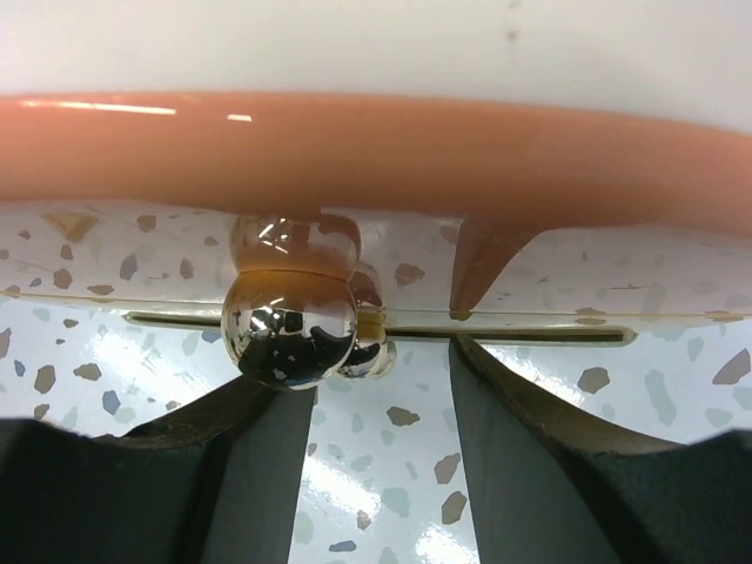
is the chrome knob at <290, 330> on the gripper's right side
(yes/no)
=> No.
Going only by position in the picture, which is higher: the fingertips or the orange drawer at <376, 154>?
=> The orange drawer at <376, 154>.
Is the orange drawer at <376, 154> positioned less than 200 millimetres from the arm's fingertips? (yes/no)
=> Yes.
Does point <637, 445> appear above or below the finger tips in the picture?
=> Below.
